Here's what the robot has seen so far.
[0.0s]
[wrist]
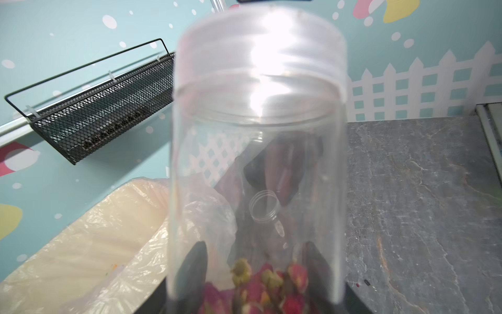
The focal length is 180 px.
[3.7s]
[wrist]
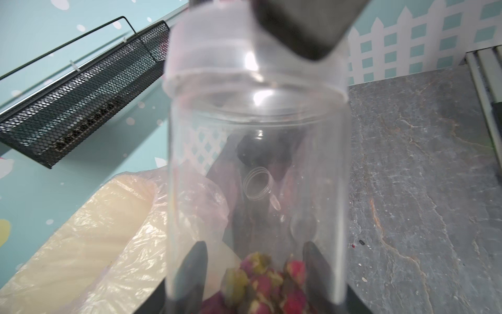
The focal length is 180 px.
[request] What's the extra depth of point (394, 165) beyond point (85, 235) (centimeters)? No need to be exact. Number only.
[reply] 9
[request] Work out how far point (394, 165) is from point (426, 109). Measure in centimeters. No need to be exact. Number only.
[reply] 17
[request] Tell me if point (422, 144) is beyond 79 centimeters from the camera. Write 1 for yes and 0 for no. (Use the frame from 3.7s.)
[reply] 0
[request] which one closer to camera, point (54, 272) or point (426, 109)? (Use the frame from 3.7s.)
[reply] point (54, 272)
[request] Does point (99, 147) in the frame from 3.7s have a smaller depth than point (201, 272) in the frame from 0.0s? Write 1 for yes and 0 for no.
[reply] 0
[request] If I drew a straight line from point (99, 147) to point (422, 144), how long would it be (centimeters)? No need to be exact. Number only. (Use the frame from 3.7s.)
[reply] 78
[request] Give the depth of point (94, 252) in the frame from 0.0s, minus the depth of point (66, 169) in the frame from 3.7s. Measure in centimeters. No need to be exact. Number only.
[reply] -15
